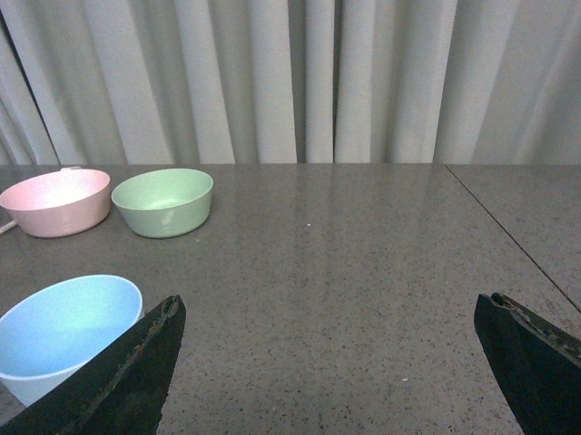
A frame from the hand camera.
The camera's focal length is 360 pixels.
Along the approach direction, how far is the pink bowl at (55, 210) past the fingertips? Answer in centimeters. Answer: Roughly 27.6 centimeters
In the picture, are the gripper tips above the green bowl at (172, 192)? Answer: No
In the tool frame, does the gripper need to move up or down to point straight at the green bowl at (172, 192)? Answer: Down
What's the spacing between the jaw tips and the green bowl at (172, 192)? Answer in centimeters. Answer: Roughly 43.0 centimeters
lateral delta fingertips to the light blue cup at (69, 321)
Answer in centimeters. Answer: Left by 15.5 centimeters
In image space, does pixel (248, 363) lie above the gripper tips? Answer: No
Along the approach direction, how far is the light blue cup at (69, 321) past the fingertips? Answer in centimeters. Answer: Roughly 9.6 centimeters
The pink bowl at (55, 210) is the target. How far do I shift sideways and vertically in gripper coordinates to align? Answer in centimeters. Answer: Left by 27.1 centimeters / down by 12.0 centimeters
